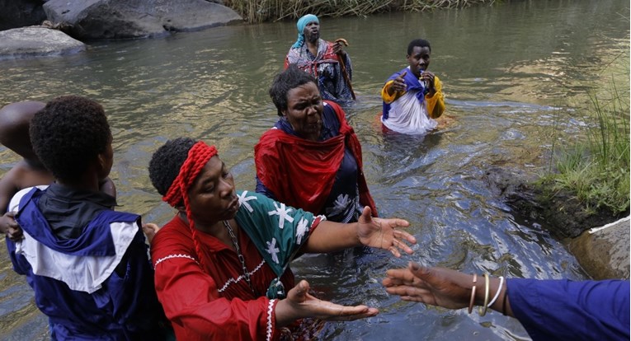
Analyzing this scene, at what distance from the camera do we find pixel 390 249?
2145 millimetres

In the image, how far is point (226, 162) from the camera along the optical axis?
5535 millimetres

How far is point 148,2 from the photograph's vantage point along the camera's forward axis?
612 inches

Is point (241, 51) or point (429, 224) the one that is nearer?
point (429, 224)

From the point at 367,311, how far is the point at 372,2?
624 inches

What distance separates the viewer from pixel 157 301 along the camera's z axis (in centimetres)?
200

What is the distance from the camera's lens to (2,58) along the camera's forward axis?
1197 centimetres

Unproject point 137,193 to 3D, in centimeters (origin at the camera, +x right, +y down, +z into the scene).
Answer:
(-176, 23, 490)

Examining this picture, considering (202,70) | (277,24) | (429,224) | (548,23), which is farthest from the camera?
(277,24)

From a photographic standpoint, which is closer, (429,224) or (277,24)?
(429,224)

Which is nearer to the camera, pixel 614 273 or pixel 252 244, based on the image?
pixel 252 244

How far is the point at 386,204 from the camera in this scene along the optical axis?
447cm

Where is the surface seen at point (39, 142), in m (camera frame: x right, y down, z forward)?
(-1.02, -0.10, 1.83)

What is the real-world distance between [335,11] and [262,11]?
2378 millimetres

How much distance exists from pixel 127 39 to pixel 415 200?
41.3ft

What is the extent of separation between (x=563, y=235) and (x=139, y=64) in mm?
9644

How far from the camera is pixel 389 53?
10695mm

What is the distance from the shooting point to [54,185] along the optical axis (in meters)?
1.92

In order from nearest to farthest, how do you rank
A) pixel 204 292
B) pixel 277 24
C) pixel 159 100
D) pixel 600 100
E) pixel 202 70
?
pixel 204 292
pixel 600 100
pixel 159 100
pixel 202 70
pixel 277 24

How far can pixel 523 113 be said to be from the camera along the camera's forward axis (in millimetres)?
6449

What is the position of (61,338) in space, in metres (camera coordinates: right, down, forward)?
(-1.03, 0.68, 2.00)

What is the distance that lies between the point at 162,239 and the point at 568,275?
2649mm

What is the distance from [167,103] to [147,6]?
921 cm
